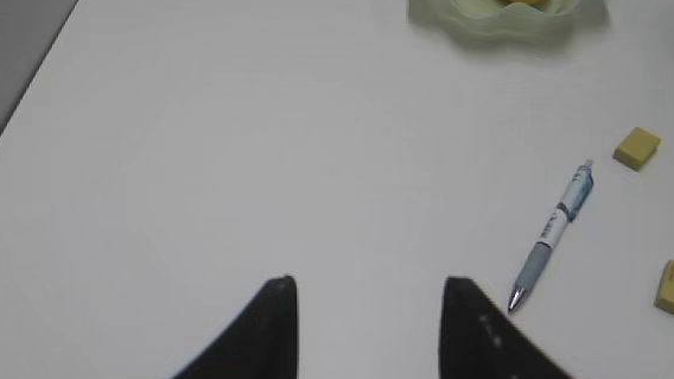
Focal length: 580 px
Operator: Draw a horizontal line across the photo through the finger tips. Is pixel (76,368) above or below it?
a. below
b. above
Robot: a
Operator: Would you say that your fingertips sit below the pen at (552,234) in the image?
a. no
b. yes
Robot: b
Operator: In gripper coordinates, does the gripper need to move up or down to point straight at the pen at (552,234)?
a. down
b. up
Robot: a
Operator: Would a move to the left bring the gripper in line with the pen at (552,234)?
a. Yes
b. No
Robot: b
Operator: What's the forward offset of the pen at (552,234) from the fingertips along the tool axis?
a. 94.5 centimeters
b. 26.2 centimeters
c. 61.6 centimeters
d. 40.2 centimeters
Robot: b
